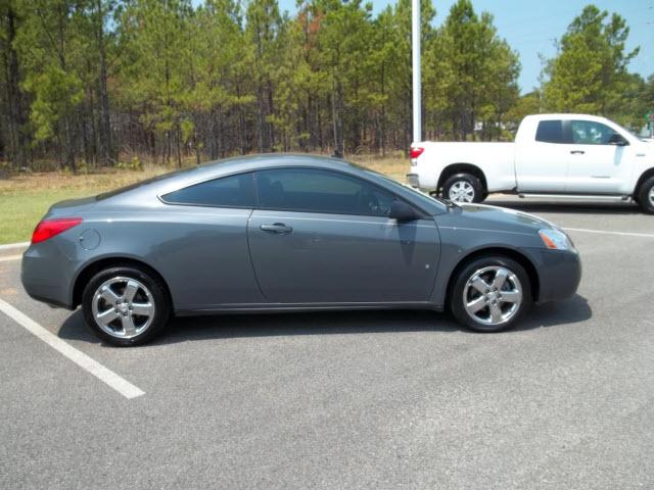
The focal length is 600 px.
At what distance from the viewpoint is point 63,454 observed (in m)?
3.20

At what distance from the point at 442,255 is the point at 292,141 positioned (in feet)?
108

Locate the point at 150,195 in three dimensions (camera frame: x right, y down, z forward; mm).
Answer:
(-1430, -402, 4906)

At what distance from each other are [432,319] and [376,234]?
1.09 metres

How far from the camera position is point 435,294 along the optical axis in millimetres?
4930

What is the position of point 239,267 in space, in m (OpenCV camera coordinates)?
(-0.69, 0.18, 4.75)

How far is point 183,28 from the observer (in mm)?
30781

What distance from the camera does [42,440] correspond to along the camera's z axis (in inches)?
132

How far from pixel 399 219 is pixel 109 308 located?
2392mm

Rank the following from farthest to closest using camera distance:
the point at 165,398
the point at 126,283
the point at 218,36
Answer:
the point at 218,36, the point at 126,283, the point at 165,398

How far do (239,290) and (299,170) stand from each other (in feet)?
3.56

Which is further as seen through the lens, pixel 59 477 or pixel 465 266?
pixel 465 266

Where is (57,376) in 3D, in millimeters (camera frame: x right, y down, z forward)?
(-1901, 927, 4270)

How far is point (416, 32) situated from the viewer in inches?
669

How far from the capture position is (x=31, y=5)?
27.7m

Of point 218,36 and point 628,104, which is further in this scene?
point 628,104

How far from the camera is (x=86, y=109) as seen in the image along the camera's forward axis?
39.5 m

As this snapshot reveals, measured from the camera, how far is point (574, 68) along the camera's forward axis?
1491 inches

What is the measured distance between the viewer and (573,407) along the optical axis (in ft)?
12.0

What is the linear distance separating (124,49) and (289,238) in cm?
3147

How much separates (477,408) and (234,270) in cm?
213

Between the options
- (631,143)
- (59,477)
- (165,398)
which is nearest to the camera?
(59,477)

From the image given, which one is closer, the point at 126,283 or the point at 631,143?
the point at 126,283
